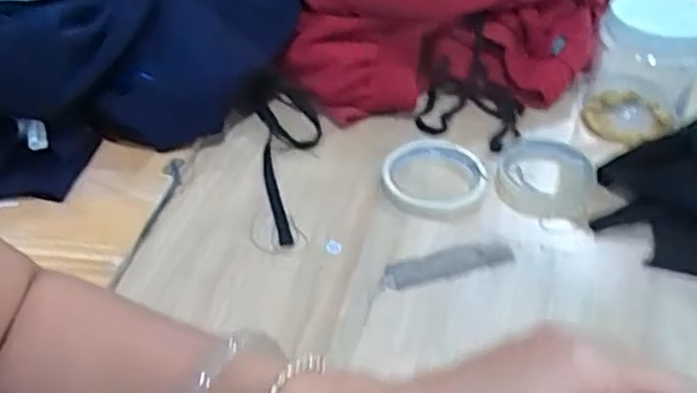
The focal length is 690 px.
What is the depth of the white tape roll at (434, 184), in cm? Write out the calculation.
Edges: (381, 178), (488, 178)
Actual size ≈ 9.7 cm
Apparent size = 488 − 381 = 107 px
Distance from the camera = focal length × actual size / apparent size = 690 × 9.7 / 107 = 62.6 cm
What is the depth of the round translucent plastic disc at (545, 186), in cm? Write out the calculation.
Edges: (495, 181), (596, 180)
Actual size ≈ 9.4 cm
Apparent size = √((596 − 495)² + (181 − 180)²) = 101 px
Distance from the camera = focal length × actual size / apparent size = 690 × 9.4 / 101 = 64.2 cm
